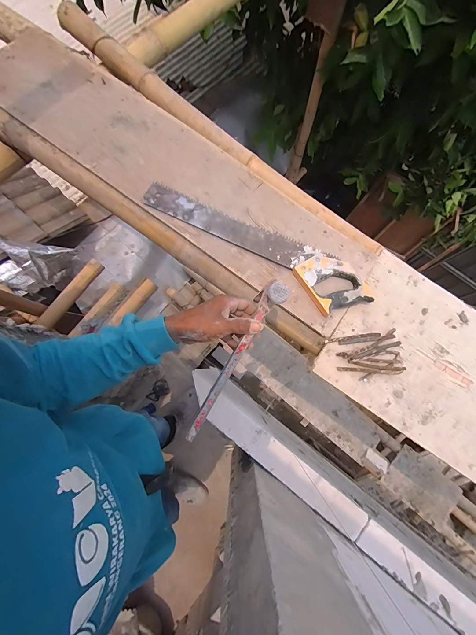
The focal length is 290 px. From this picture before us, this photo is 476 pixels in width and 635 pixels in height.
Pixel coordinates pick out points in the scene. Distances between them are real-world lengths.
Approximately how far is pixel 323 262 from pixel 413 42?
4.270ft

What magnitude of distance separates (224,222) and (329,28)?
1.662 metres

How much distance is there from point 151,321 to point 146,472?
0.321m

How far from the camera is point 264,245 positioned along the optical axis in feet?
2.022

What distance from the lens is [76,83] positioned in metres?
0.675

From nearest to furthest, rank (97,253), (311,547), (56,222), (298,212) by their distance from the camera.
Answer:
(311,547), (298,212), (56,222), (97,253)

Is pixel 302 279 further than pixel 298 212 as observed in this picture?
No

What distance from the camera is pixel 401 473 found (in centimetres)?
219.1

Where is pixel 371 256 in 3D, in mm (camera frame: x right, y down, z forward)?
(296, -134, 636)

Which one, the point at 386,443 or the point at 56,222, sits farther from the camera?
the point at 386,443

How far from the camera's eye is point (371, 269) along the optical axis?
0.631 meters

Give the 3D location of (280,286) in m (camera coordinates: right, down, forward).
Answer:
(0.057, -0.041, 0.382)

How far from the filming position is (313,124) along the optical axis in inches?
82.94

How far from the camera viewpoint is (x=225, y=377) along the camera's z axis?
1.447 feet

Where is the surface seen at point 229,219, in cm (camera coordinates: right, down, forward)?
(-1.9, -21.4, 62.7)

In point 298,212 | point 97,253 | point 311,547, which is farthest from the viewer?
point 97,253

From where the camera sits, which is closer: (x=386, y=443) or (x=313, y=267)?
(x=313, y=267)

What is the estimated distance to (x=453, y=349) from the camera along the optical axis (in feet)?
1.978

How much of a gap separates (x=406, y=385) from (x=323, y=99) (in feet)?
6.946

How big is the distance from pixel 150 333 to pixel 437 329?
59.3 centimetres

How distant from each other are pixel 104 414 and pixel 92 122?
623mm

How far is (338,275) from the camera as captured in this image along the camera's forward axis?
0.607m

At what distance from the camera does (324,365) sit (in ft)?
1.902
